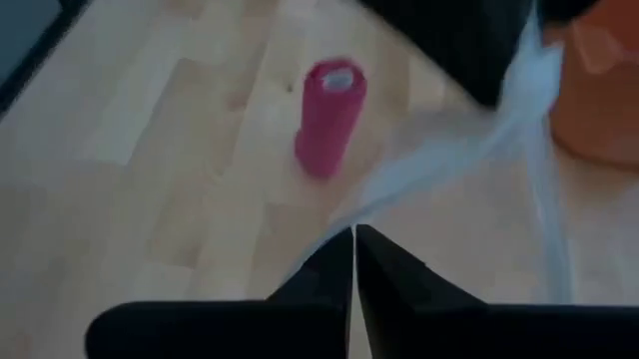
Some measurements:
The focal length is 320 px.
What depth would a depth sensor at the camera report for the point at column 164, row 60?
34.3 cm.
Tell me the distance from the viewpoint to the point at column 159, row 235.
26.3 cm.
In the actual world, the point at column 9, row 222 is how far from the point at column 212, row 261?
15.8 cm.
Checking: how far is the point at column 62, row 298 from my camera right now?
23.2 cm.
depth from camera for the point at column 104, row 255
24.9 cm.
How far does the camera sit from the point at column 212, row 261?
26.0 cm.
